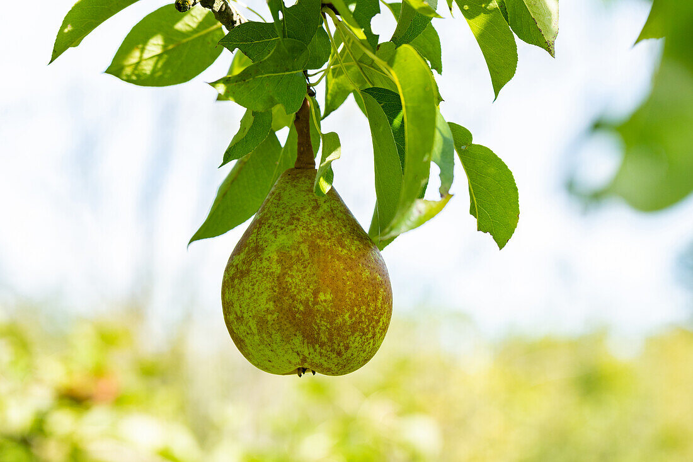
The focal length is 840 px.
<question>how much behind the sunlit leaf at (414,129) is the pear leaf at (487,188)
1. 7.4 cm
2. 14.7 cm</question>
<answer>1.</answer>
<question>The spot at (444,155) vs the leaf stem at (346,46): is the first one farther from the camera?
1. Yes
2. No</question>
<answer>2.</answer>
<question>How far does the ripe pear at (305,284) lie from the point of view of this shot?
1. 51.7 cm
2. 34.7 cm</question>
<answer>2.</answer>
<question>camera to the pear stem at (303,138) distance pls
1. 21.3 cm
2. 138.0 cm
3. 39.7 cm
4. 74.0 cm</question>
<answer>3.</answer>
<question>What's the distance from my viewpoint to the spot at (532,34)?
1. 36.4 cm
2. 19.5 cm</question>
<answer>1.</answer>
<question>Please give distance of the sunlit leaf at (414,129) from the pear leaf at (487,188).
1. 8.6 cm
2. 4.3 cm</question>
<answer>1.</answer>
